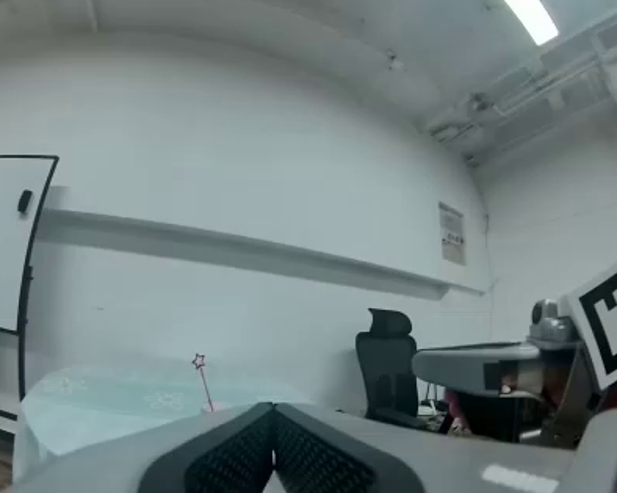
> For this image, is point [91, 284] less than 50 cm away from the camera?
No
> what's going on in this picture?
a gripper's dark fingertips poke in at the bottom of a white-walled room with a covered table, an office chair, part of a whiteboard and some robotic-looking equipment.
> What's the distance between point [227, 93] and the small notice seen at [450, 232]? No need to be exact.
Roughly 220 cm
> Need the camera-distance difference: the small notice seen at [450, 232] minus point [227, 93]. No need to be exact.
Roughly 70 cm
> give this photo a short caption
gripper view of a white-walled workspace
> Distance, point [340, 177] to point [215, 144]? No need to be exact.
Roughly 86 cm
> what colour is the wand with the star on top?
red
